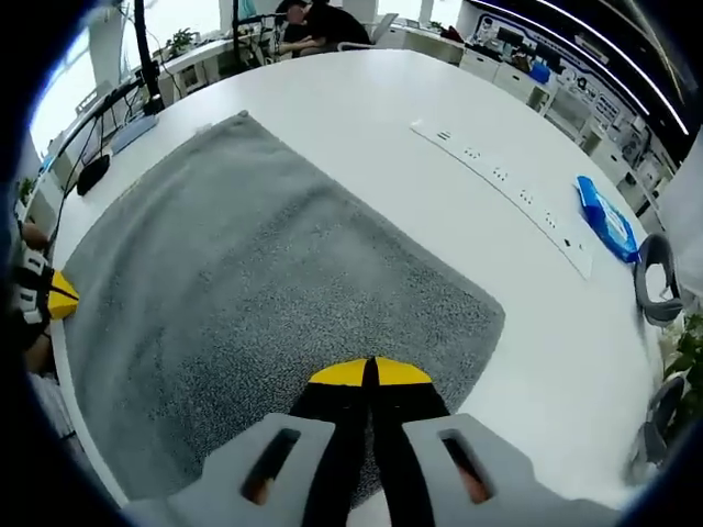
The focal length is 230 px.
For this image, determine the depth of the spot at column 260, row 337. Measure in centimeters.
Approximately 12 centimeters.
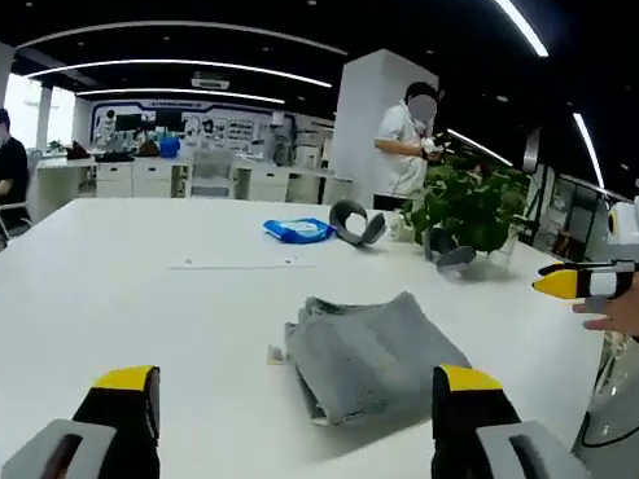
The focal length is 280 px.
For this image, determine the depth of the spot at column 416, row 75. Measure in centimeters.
Approximately 317 centimeters.
